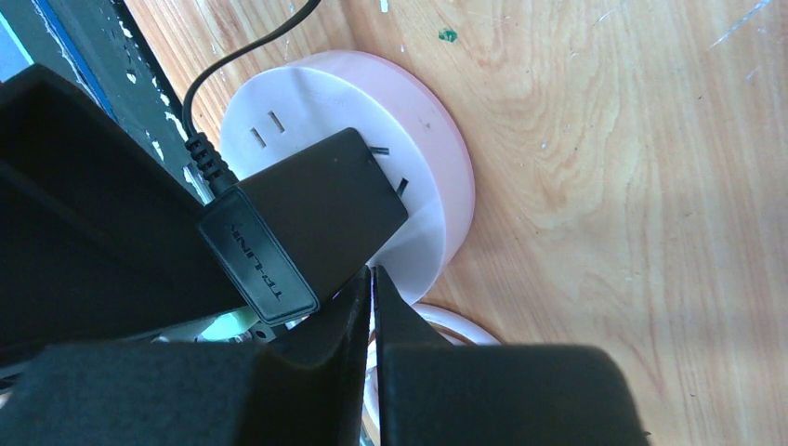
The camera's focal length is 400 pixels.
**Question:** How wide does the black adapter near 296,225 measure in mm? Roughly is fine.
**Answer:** Close to 34 millimeters.

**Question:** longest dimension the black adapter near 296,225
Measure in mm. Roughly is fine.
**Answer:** Somewhere around 53 millimeters.

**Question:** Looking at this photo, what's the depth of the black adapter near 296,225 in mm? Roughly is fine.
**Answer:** That's 97 millimeters.

